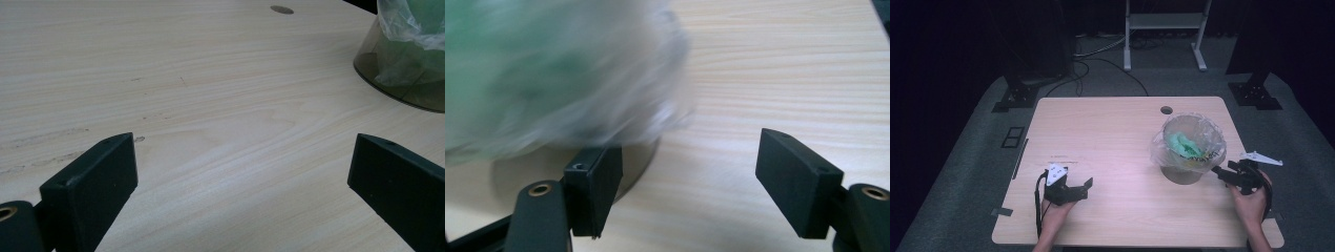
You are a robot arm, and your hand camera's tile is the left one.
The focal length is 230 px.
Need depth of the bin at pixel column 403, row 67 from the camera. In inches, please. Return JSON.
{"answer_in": 10.2}
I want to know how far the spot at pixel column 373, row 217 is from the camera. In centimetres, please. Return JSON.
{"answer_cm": 15.9}
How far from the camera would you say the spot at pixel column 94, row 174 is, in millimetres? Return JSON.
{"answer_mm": 65}
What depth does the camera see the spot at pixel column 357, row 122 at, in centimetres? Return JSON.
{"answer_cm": 23.4}
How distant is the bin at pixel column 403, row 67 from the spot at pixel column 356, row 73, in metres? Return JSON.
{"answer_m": 0.058}
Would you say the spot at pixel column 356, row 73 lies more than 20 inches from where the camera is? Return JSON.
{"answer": false}
